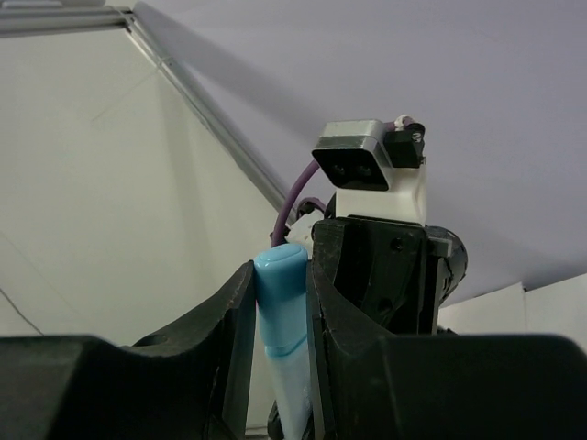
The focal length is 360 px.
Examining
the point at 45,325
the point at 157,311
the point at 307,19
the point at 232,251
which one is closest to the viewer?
the point at 307,19

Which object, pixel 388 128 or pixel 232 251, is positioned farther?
pixel 232 251

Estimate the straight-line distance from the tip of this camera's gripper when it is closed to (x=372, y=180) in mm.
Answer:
107

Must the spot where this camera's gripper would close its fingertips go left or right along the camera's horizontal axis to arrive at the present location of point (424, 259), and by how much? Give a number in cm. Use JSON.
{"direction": "right", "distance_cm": 8.0}

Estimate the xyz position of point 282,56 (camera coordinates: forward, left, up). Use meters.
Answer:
(0.532, 0.018, 0.245)

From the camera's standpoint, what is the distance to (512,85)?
0.514m

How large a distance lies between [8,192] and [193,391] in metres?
1.037

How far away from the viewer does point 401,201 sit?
0.721ft

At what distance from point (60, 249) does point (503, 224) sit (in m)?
1.032

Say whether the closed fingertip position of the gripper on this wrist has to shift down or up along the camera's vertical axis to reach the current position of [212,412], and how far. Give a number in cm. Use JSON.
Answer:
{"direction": "down", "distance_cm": 1.8}

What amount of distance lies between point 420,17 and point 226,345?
1.779ft

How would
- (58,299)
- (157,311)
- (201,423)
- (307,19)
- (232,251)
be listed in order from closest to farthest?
(201,423)
(307,19)
(232,251)
(157,311)
(58,299)

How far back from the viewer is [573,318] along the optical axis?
49.4cm

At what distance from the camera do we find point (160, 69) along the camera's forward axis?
526 millimetres

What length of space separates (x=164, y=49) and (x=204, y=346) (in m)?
0.562

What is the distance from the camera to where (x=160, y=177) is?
71.8 cm

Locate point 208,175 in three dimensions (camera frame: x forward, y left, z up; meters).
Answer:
(0.687, 0.164, 0.089)

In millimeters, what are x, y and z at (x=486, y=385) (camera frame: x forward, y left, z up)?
(31, -16, -14)

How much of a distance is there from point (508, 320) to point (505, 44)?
16.22 inches

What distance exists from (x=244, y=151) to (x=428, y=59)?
12.68 inches

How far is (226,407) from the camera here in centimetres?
8.3

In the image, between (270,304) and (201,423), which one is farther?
(270,304)

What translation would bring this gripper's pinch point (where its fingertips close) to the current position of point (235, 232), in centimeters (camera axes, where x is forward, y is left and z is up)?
(61.3, 12.0, -0.1)

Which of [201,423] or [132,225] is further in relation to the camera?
[132,225]

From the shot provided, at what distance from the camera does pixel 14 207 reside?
87.9 centimetres

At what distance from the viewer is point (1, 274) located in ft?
3.606

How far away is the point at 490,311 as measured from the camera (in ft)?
2.039
